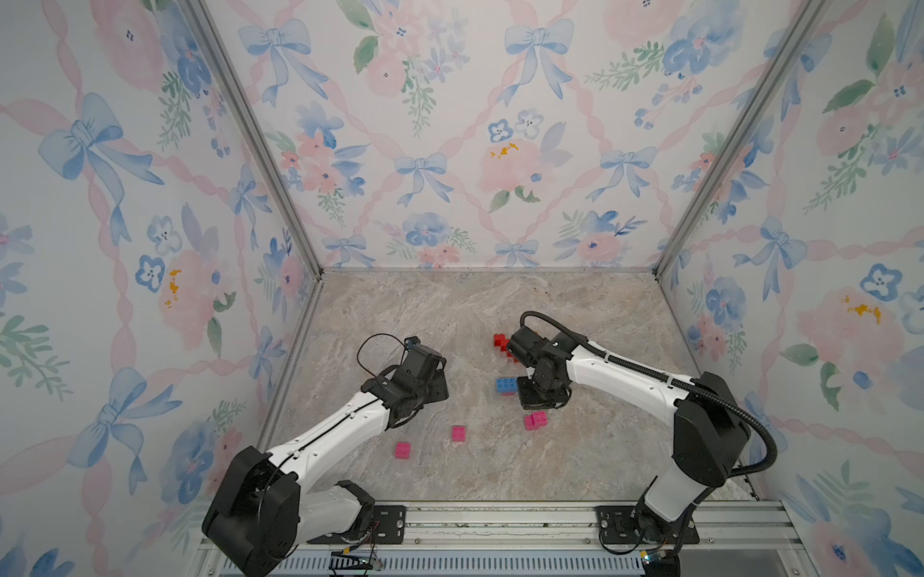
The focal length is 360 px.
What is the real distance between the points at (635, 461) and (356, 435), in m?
0.671
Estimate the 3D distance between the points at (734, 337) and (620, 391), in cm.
61.0
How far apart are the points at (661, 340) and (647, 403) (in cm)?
63.3
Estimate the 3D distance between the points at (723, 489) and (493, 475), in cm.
51.4
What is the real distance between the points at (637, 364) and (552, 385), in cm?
19.9
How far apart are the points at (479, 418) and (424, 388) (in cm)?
31.9
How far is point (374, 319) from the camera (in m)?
1.105
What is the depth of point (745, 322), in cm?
90.1
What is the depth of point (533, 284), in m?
1.199
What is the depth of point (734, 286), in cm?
92.5
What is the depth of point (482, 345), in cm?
104.9
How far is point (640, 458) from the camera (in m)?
0.849
